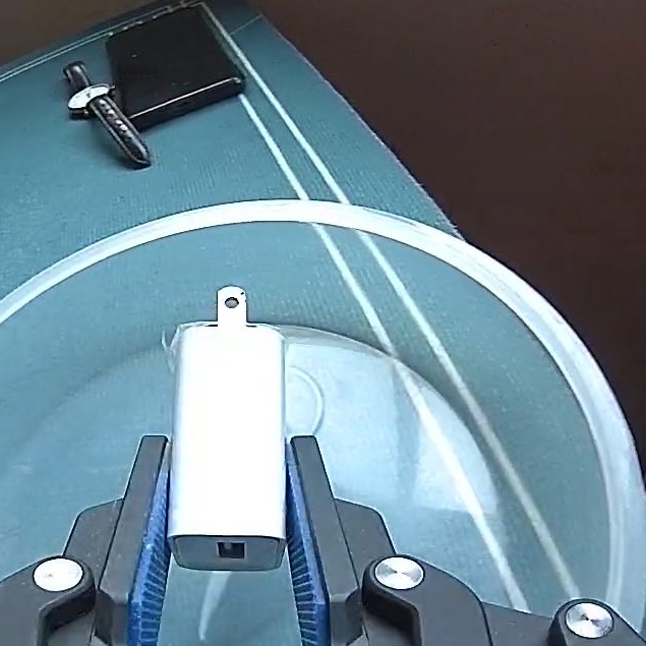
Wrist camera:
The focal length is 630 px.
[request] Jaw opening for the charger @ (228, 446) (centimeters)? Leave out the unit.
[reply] 2.0
